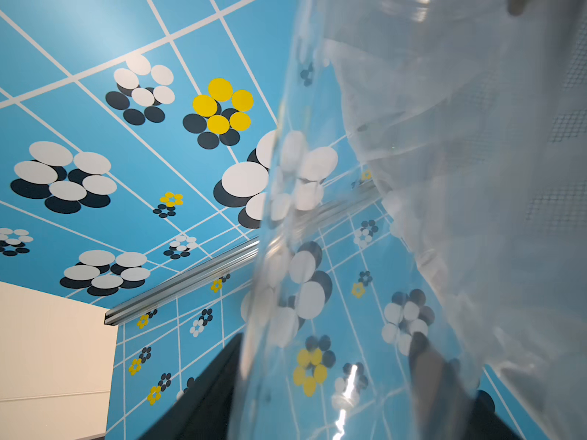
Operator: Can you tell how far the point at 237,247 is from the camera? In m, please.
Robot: 0.677 m
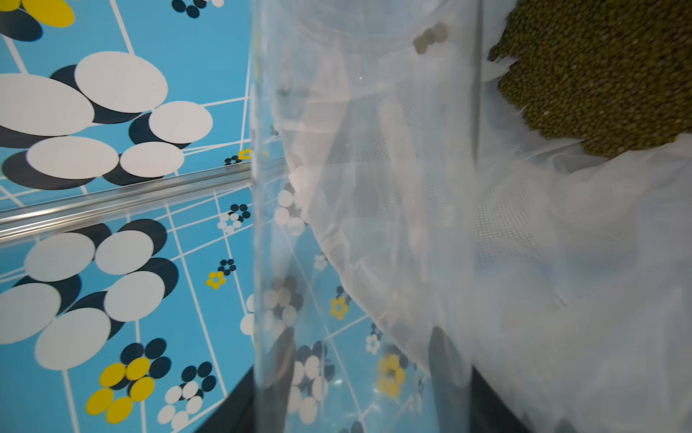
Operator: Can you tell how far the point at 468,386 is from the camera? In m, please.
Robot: 0.065 m
